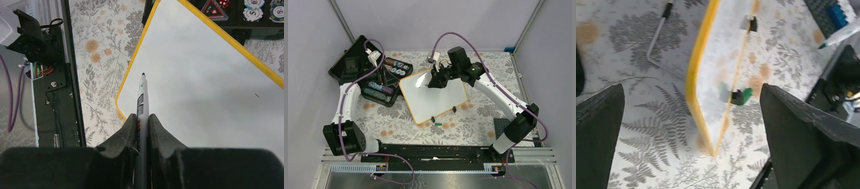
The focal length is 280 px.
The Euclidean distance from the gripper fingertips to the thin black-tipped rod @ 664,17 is 300 mm.
